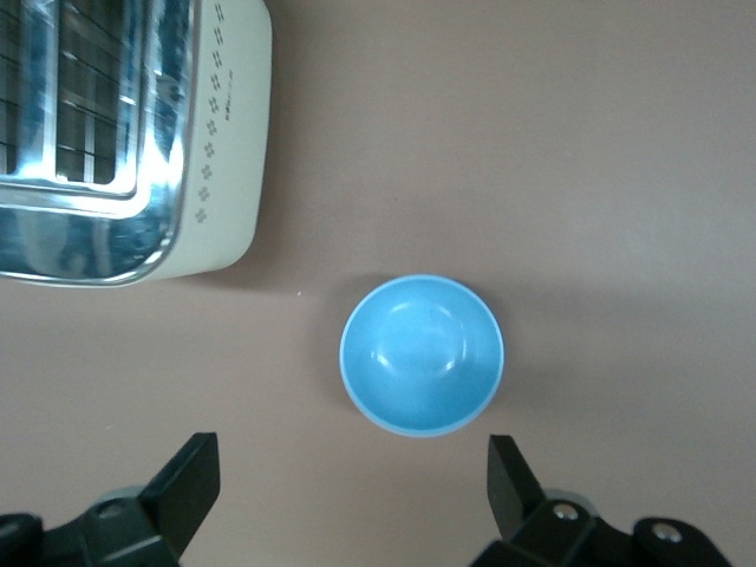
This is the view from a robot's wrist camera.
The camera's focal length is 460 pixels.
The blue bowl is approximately 13.8 cm in width.
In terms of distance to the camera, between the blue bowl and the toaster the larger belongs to the blue bowl.
